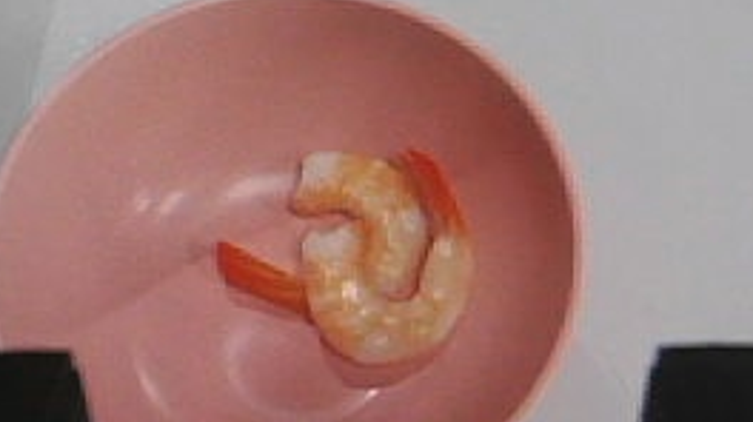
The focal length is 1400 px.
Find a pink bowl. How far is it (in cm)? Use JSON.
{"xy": [166, 146], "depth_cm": 35.7}
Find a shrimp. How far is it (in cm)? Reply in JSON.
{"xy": [377, 326], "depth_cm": 34.5}
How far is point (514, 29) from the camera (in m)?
0.41
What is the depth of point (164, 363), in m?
0.35
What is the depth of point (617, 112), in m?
0.40
